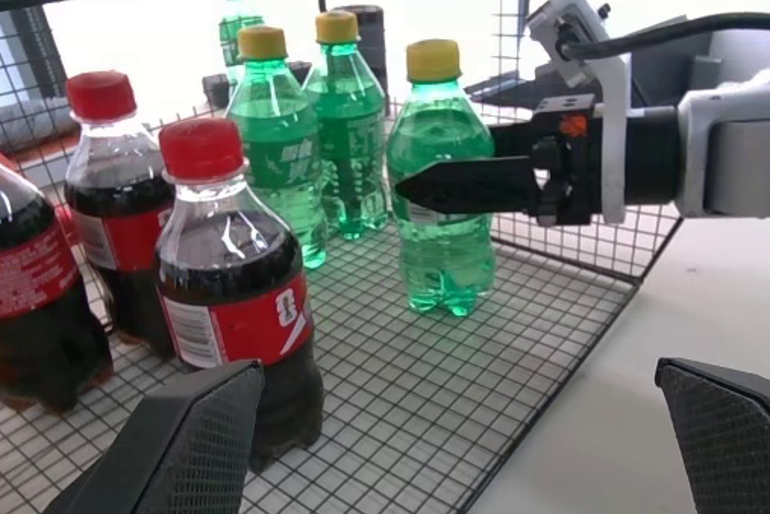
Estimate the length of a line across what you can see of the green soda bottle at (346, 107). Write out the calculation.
True size ≈ 15.4 cm
Edges: (330, 13), (367, 230)
Size in the image = √((367 − 330)² + (230 − 13)²) = 220 px
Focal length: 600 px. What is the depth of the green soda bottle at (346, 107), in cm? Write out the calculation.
Depth = focal length × true size / size in the image = 600 × 15.4 / 220 = 42.0 cm
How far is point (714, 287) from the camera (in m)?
0.395
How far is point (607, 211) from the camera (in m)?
0.297
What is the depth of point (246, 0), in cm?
66.8
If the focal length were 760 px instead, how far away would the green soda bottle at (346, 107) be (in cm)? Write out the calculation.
Depth = focal length × true size / size in the image = 760 × 15.4 / 220 = 53.2 cm
